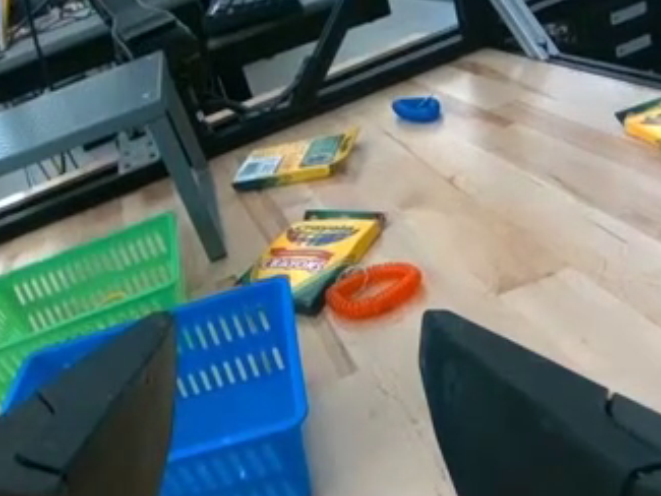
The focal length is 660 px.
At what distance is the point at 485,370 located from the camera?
88 mm

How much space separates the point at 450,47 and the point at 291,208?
338mm

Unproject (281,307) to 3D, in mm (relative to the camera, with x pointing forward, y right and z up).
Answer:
(325, -25, -29)

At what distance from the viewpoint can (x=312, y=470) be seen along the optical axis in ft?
0.997

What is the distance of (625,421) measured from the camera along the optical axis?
0.241 feet

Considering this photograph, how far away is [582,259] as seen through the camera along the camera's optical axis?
38.6 cm

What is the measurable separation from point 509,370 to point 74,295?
0.439 meters

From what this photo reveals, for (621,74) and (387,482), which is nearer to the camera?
(387,482)

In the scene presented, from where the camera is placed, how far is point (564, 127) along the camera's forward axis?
1.763 ft

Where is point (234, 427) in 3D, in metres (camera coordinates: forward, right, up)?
(0.336, -0.050, -0.091)

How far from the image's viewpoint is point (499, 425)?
0.085m

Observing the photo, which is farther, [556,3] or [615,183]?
[556,3]

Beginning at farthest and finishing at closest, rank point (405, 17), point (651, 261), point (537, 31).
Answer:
point (405, 17) > point (537, 31) > point (651, 261)

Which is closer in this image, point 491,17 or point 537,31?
point 537,31

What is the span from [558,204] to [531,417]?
1.267 feet

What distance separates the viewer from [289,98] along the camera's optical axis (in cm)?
74.1

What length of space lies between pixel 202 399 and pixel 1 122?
0.370m

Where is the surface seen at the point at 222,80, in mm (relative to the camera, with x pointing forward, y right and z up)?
(1062, -179, 276)

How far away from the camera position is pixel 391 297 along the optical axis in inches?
15.51

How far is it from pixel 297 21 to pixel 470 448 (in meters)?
1.022

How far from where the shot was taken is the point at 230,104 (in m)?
0.775

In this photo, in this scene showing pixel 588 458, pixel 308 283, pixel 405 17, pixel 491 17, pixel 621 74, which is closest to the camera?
pixel 588 458

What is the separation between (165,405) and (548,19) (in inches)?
31.17
